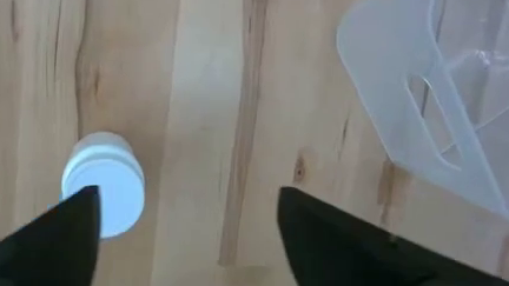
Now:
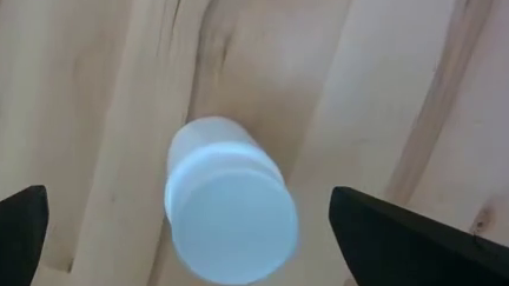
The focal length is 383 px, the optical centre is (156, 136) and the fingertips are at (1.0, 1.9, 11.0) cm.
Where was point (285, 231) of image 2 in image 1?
[137, 201]
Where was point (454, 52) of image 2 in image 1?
[250, 60]
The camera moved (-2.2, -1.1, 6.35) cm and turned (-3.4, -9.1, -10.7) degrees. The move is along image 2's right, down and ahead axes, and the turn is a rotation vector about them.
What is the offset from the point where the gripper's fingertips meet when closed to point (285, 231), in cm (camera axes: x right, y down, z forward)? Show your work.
Match in image 1: (137, 201)
Lens distortion: small
Without the rotation = (137, 201) rotated by (3.4, 9.1, 10.7) degrees = (188, 179)
Parallax in x = 188 - 285 = -97 px
Pixels from centre = 188 - 156 = 32 px
Depth = (focal length * move right - pixels from centre * move ahead) / parallax = (383 * (-2.2) - 32 * 6.35) / (-97) = (-842.6 - 203.2) / (-97) = -1045.8 / (-97) = 10.8 cm
Right of the camera = (x - centre x) * depth / focal length = (285 - 156) * 10.8 / 383 = 3.6 cm
Down from the camera = (y - centre y) * depth / focal length = (231 - 136) * 10.8 / 383 = 2.7 cm
Offset = (right, down, depth) - fingertips = (3.6, 2.7, 10.8) - (1.0, 1.9, 11.0) = (2.6, 0.8, -0.2) cm
Is that point where the fingertips would close? maybe
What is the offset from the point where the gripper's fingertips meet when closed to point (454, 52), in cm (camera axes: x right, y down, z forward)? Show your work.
Match in image 1: (250, 60)
Lens distortion: small
Without the rotation = (250, 60) rotated by (3.4, 9.1, 10.7) degrees = (335, 57)
Parallax in x = 335 - 454 = -119 px
Pixels from centre = 335 - 156 = 179 px
Depth = (focal length * move right - pixels from centre * move ahead) / parallax = (383 * (-2.2) - 179 * 6.35) / (-119) = (-842.6 - 1136.65) / (-119) = -1979.25 / (-119) = 16.6 cm
Right of the camera ~ 13.1 cm
Down from the camera ~ -3.7 cm
Offset = (right, down, depth) - fingertips = (13.1, -3.7, 16.6) - (1.0, 1.9, 11.0) = (12.1, -5.6, 5.6) cm
Is that point where the fingertips would close? no
